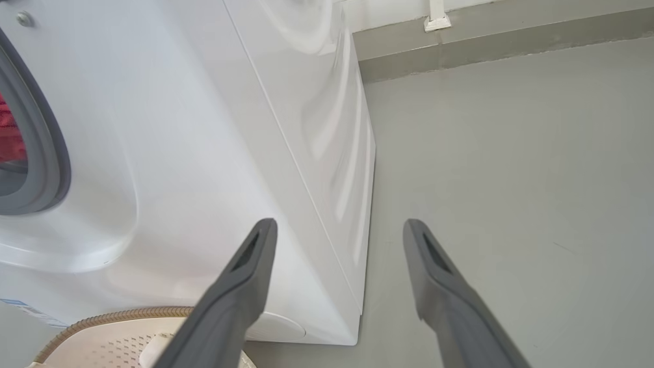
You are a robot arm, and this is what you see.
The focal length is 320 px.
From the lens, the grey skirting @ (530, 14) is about 90 centimeters away.
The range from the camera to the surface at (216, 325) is 6 centimeters.
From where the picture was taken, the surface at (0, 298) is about 51 centimeters away.
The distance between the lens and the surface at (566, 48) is 83 centimeters.
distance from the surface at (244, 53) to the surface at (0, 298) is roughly 64 centimeters
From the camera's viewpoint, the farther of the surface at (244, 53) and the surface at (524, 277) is the surface at (524, 277).
